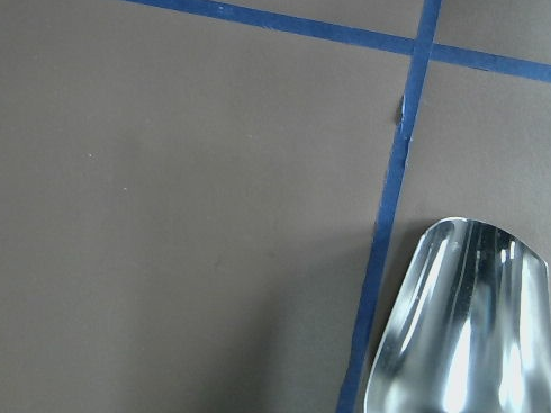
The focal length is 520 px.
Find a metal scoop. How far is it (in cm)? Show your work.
Location: (466, 348)
Edges: (390, 315), (549, 315)
Size in the image = 549 - 390 = 159 px
Actual size ≈ 8.6 cm
Distance = focal length × actual size / size in the image = 520 × 8.6 / 159 = 28.1 cm
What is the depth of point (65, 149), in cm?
31.8
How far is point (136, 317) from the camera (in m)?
0.315
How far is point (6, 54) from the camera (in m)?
0.321
